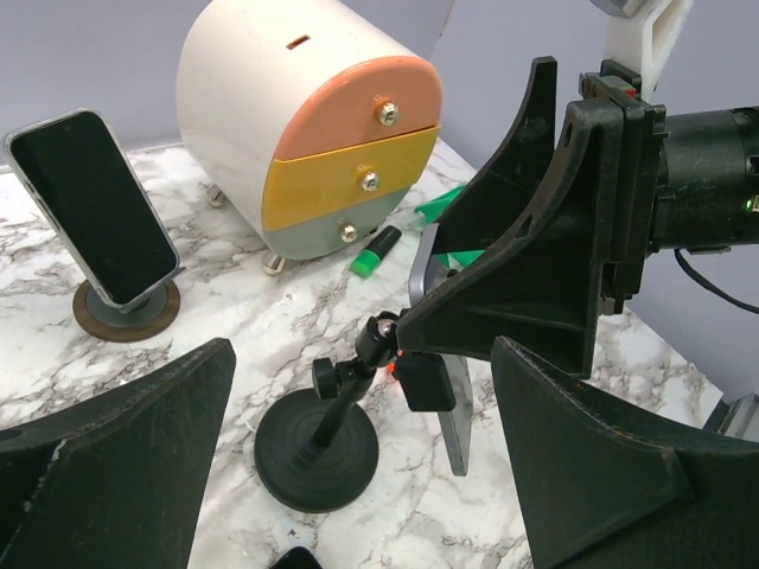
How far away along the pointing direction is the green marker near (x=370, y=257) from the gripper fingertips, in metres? Estimated 0.323 metres.
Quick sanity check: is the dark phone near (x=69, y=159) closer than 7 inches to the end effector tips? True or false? False
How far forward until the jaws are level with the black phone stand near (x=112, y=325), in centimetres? 17.0 centimetres in the pointing direction.
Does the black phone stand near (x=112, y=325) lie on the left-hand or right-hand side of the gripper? My answer: left.
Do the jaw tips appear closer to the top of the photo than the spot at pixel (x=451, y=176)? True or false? False.
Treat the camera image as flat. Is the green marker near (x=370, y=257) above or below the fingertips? The green marker near (x=370, y=257) appears above the fingertips in the camera image.
